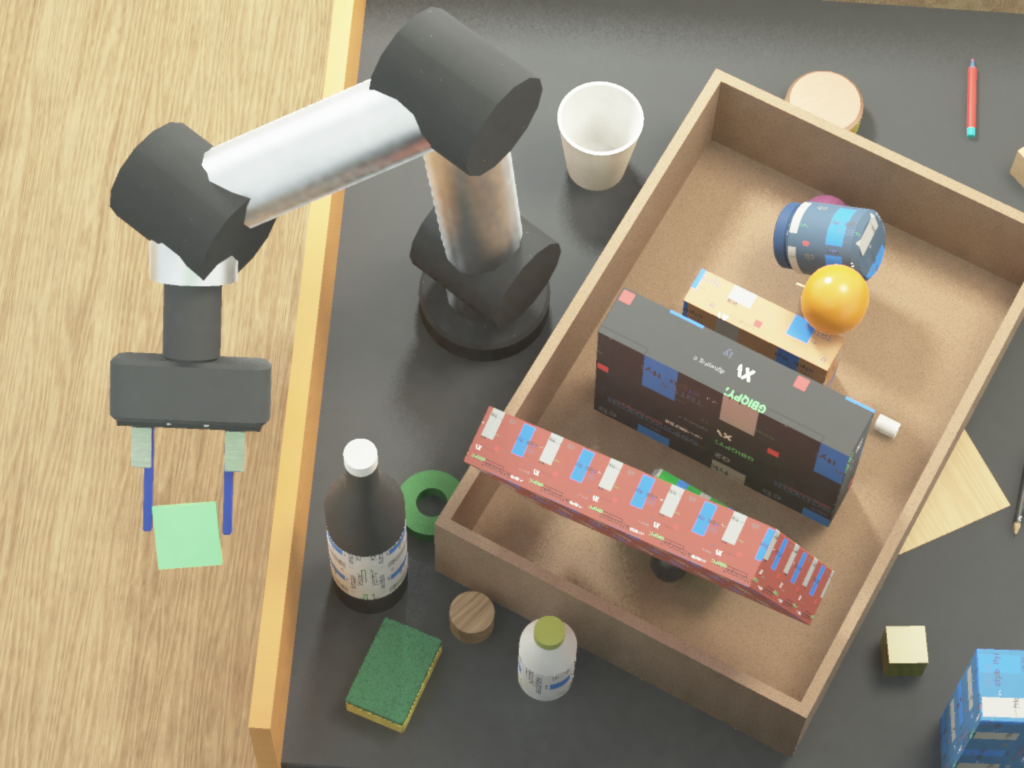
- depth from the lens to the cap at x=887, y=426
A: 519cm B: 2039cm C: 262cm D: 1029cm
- C
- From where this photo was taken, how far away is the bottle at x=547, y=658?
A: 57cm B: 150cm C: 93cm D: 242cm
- D
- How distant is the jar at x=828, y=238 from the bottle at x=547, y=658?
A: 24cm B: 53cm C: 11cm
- B
